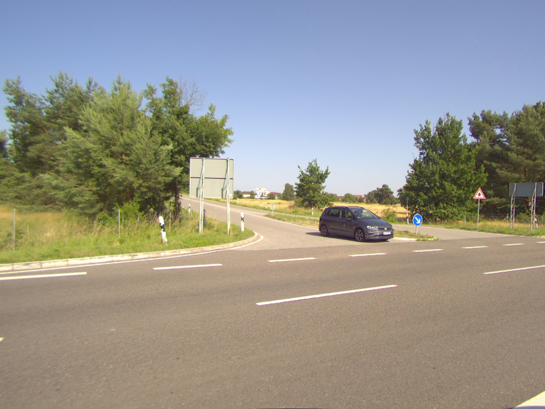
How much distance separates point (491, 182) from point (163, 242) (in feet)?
164

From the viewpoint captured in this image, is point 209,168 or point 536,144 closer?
point 209,168

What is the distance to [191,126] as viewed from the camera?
64.0 ft

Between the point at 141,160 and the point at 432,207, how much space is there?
2972cm

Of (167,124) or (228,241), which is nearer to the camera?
(228,241)

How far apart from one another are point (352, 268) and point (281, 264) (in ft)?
5.87

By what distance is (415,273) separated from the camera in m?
7.39

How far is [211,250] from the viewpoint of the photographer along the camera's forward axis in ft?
36.4

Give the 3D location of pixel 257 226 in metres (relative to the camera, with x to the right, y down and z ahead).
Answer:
(-0.98, 1.40, 22.32)

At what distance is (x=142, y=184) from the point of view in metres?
15.6

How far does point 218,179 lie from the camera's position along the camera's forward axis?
615 inches

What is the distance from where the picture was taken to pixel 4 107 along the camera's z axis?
31.1 m

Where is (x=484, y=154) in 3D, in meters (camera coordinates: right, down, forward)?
(28.96, -6.63, 44.19)

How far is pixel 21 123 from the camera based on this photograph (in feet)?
105

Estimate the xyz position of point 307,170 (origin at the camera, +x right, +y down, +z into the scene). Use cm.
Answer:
(486, -455, 4624)

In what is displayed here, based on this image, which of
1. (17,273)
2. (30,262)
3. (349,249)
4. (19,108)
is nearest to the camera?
(17,273)

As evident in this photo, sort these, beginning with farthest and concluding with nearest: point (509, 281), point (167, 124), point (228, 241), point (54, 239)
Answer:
point (167, 124), point (228, 241), point (54, 239), point (509, 281)

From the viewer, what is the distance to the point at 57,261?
8.32m

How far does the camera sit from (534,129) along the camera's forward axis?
37088mm

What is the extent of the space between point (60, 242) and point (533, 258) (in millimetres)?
14763

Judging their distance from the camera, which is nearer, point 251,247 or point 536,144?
point 251,247

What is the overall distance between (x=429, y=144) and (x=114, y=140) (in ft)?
104

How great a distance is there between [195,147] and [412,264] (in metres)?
13.4
